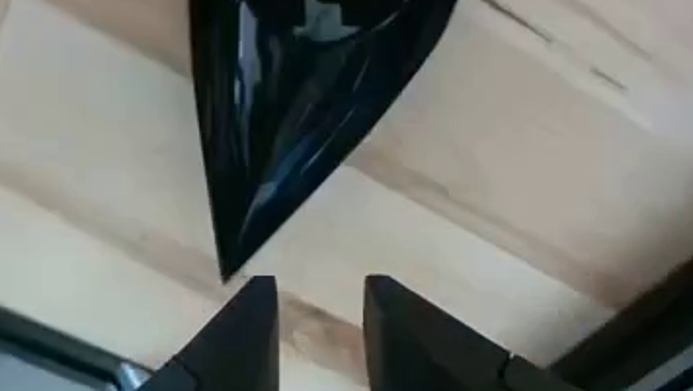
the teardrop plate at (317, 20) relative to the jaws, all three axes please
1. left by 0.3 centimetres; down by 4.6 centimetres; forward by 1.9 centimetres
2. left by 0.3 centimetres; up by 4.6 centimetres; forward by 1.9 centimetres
2. left by 0.3 centimetres; up by 4.6 centimetres; forward by 1.9 centimetres

